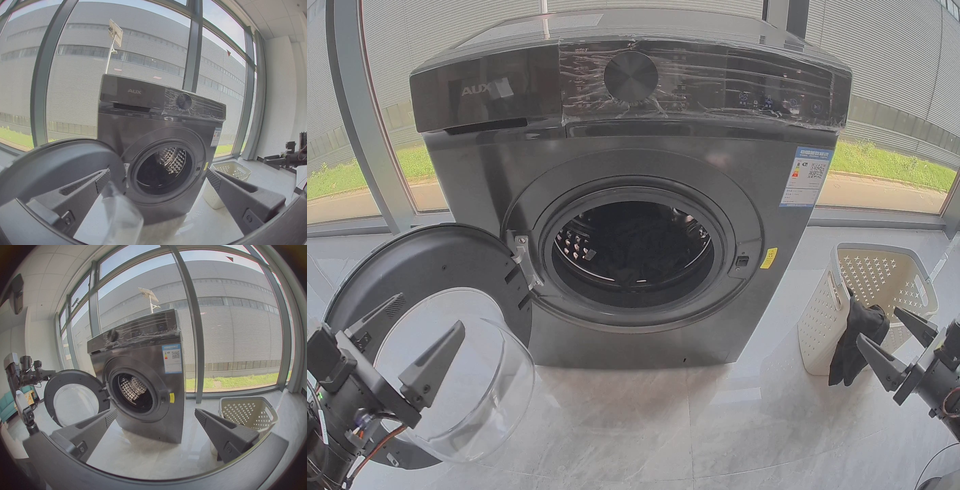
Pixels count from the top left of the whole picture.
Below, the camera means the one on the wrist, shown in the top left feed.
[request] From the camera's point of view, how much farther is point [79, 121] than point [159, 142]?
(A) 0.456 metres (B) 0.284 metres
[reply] A
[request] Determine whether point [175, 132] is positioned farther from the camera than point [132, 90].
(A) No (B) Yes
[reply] B
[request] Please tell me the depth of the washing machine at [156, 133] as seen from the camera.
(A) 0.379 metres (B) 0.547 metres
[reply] A
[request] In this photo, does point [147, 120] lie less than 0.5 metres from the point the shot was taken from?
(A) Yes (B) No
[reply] A
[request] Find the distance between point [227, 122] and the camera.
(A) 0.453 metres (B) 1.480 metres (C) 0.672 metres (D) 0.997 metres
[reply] B
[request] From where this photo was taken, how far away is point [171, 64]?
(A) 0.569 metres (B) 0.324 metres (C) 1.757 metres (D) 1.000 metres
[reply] D
